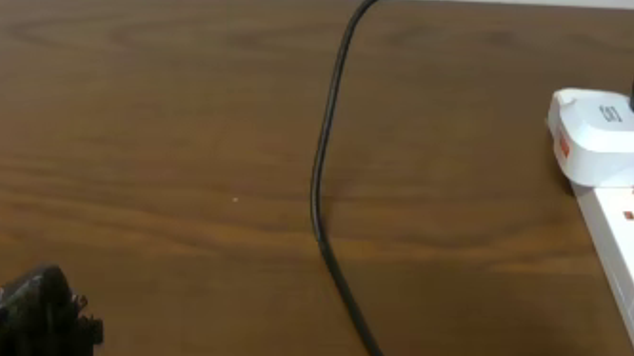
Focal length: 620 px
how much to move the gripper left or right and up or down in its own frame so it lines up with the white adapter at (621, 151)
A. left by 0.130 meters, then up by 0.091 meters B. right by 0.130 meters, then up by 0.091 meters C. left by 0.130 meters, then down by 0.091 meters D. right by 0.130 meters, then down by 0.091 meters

D

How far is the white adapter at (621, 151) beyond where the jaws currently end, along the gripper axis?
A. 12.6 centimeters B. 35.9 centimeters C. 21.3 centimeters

C

